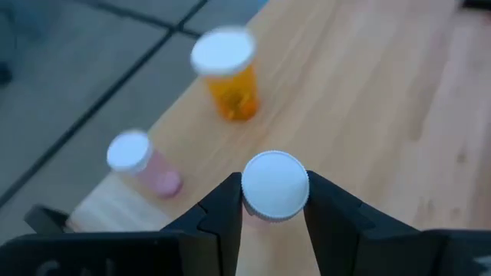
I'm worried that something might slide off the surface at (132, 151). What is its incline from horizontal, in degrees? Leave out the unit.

5

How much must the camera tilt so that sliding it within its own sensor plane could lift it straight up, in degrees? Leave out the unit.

58

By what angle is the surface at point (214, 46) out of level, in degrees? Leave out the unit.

4

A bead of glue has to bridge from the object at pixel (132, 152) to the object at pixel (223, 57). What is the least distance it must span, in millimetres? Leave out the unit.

56

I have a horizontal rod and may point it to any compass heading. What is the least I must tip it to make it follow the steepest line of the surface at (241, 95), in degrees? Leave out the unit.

89

